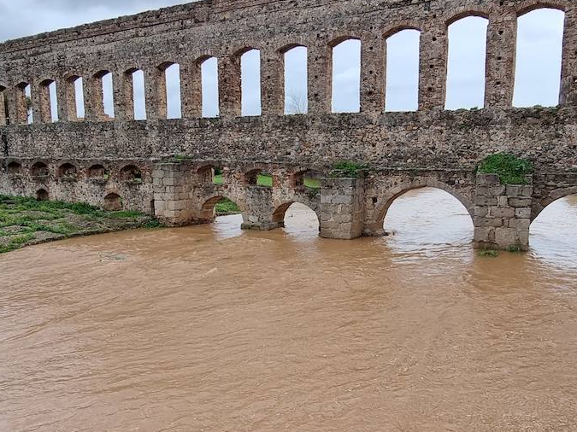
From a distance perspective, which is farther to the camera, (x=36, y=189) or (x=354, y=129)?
(x=36, y=189)

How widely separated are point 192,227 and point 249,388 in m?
11.7

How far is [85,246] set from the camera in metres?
14.7

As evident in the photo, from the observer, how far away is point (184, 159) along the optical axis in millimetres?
17383

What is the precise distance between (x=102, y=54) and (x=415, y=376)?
59.5 ft

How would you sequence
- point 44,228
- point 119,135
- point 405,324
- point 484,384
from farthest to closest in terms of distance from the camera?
point 119,135, point 44,228, point 405,324, point 484,384

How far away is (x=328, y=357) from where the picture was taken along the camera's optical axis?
668 centimetres

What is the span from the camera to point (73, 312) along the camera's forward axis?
343 inches

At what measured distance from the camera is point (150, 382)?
604 centimetres

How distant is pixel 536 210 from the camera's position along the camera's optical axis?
1257cm

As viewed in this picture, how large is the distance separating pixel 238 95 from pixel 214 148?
2.07m

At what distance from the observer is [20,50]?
22.3 metres

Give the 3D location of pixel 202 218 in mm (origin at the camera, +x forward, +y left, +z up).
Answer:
(17785, 2908, -123)

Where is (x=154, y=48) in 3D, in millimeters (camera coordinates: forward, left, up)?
(18911, 4732, 5865)

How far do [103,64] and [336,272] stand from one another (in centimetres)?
1381

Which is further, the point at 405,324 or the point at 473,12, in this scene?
the point at 473,12

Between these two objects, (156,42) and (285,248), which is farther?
(156,42)

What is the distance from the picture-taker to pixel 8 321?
8.29 metres

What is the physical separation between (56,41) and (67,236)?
953 centimetres

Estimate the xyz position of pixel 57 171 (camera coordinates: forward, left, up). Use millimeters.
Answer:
(20659, 8990, 1717)

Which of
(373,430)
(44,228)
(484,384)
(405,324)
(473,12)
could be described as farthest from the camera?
(44,228)

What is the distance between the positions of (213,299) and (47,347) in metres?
2.97

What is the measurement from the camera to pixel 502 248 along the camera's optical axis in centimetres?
1255
